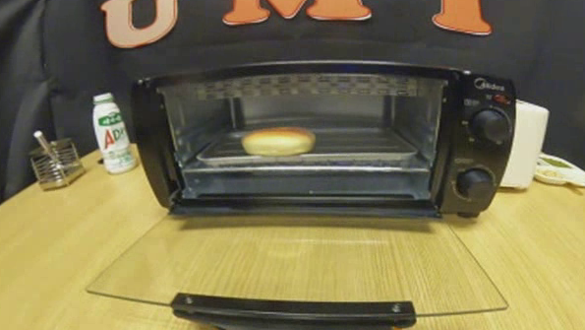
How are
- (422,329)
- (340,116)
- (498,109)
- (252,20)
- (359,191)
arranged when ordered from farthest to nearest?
(252,20), (340,116), (359,191), (498,109), (422,329)

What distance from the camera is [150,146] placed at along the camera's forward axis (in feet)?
1.047

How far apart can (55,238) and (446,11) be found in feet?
3.117

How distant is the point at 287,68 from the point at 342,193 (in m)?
0.153

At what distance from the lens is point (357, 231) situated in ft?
1.032

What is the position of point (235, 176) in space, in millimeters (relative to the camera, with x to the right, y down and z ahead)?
(-62, 13, 347)

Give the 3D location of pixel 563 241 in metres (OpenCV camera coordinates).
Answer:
(0.316, 0.082, 0.265)

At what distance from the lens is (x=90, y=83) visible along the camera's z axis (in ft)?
2.840

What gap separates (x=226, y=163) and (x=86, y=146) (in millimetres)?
915

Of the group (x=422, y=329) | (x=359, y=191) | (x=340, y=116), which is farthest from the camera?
(x=340, y=116)

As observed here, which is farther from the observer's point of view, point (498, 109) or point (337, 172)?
point (337, 172)

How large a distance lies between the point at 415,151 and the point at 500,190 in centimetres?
19.6

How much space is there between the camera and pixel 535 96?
2.356 ft

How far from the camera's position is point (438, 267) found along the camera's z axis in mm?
244

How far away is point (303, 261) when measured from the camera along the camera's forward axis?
0.267 m

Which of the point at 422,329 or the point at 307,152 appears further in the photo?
the point at 307,152

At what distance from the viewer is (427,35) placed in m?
0.706

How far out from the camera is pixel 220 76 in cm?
28.0

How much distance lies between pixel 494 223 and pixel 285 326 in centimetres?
28.2

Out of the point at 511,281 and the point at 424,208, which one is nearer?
the point at 511,281

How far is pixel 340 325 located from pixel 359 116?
377 millimetres

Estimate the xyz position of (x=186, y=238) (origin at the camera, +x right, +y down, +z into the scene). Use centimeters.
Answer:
(-11.2, 8.4, 31.5)

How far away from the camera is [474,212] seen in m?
0.301
